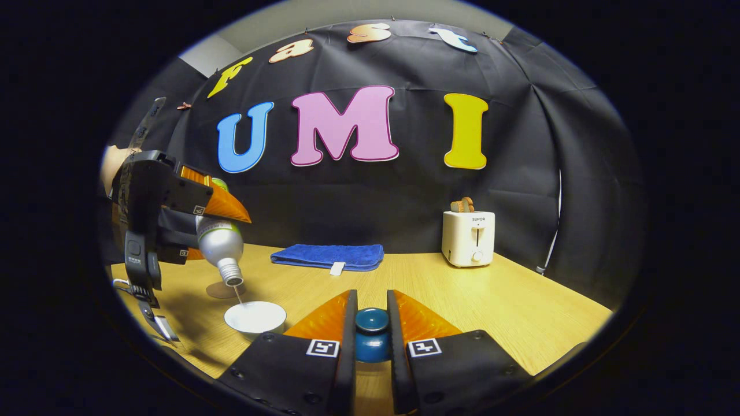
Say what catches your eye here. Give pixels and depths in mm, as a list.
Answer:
- lid [371, 326]: 95 mm
- toaster [469, 237]: 435 mm
- blue cloth [329, 255]: 593 mm

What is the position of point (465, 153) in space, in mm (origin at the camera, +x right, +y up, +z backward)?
(327, 235, -547)

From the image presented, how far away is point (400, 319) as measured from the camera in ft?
0.31

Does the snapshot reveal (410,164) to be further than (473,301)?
Yes

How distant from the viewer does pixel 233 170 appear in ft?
2.15

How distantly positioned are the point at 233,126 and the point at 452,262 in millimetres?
1097

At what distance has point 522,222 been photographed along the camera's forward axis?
51.2 centimetres

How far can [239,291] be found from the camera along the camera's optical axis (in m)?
0.29

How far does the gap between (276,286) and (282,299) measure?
76 millimetres

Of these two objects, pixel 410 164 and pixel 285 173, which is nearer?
pixel 410 164

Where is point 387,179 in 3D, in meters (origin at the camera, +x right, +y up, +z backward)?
(0.058, 0.134, -0.625)

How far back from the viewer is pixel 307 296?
1.077 ft

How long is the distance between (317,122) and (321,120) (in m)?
0.02

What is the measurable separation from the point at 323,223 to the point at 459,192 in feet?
1.73

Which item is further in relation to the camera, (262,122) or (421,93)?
(262,122)

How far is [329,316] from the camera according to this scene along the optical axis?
3.85 inches

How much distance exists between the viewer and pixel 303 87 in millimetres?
553

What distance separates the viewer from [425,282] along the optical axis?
0.40 meters
